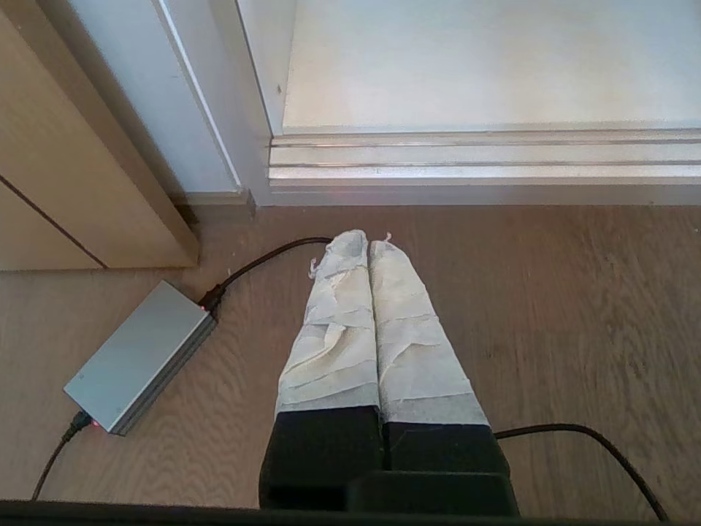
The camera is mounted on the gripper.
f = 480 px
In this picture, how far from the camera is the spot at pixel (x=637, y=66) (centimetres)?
Approx. 85.1 cm.
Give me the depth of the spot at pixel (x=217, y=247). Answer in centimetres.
Approx. 79.6 cm.
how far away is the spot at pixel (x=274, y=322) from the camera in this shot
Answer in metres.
Approx. 0.736 m.
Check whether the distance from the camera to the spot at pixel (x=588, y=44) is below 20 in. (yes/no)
No.
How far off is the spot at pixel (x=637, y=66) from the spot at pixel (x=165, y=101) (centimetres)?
Approx. 78.5 cm.
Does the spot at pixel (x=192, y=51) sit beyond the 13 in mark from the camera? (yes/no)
Yes.
